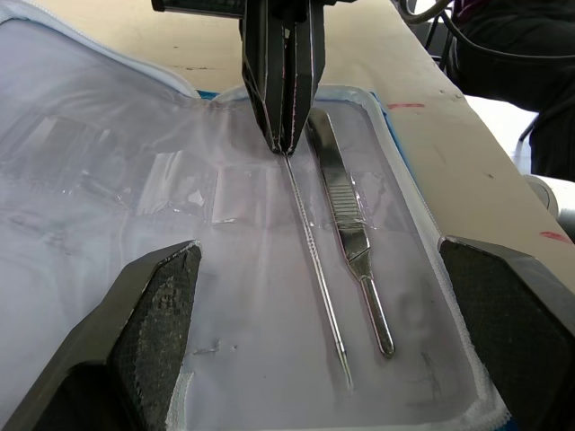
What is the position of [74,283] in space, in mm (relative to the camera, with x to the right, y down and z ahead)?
(-55, 17, 89)

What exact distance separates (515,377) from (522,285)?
1.8 centimetres

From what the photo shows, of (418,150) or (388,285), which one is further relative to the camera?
(418,150)

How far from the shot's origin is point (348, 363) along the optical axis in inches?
3.23

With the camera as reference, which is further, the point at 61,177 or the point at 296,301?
the point at 61,177

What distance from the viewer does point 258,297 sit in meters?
0.094

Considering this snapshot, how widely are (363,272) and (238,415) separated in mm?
49

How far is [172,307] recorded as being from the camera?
76mm

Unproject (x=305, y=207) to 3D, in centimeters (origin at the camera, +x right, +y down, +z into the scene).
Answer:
(0.6, -0.2, 11.7)

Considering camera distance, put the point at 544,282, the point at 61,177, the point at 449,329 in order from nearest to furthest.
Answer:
the point at 544,282, the point at 449,329, the point at 61,177

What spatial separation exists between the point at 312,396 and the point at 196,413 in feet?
0.082

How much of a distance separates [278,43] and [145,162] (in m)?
0.067

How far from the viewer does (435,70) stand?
0.724 feet

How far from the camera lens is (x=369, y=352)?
8.4cm

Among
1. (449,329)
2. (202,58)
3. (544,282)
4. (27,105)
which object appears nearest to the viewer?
(544,282)

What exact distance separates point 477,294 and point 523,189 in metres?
0.085

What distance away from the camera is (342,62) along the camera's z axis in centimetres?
22.4

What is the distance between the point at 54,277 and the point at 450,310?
103 mm

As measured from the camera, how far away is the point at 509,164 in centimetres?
15.3

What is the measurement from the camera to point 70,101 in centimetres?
14.6

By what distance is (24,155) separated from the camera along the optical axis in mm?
121

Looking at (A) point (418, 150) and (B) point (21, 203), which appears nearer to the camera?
(B) point (21, 203)

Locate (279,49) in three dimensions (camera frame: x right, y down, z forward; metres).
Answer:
(-0.003, -0.063, 0.134)
